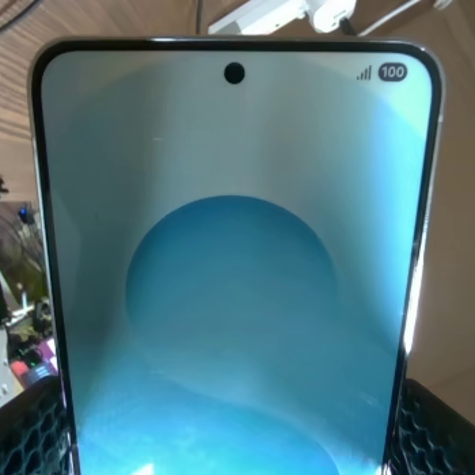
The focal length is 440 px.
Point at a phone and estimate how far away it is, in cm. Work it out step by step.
Position in the image: (236, 151)
Edges: (48, 263), (420, 263)
Apparent span = 420 − 48 = 372 px
Actual span ≈ 7.1 cm
Depth = focal length × actual span ÷ apparent span = 440 × 7.1 ÷ 372 = 8.4 cm
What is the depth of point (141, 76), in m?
0.07
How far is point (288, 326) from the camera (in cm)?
8.7
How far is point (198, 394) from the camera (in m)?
0.09
